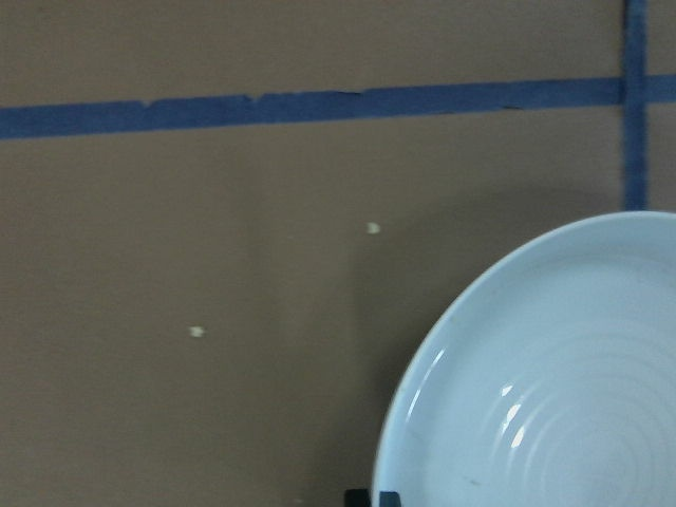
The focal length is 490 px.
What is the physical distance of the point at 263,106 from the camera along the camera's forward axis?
0.158 m

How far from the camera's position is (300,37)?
6.24 inches

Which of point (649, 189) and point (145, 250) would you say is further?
point (649, 189)

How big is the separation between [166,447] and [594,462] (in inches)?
5.63

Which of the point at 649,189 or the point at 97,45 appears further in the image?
the point at 649,189

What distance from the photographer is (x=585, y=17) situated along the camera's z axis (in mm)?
170

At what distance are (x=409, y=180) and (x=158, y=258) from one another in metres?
0.086

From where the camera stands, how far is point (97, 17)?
151 mm

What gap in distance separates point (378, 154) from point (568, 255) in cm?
7.0

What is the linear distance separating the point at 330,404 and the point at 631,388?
10.2cm

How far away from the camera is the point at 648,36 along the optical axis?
174mm

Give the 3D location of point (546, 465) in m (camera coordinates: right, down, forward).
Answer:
(0.070, 0.070, 0.164)

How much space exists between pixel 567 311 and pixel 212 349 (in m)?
0.117

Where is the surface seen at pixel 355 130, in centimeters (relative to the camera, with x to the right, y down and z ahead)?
(0.6, -4.2, 16.2)

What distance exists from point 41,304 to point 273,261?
2.87 inches

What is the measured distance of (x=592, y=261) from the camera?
160 millimetres

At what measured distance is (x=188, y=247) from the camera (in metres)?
0.158

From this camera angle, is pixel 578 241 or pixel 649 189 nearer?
pixel 578 241

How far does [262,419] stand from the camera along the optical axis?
0.163 meters

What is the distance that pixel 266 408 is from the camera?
0.163m

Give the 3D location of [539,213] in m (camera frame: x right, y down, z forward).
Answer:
(0.070, -0.015, 0.172)
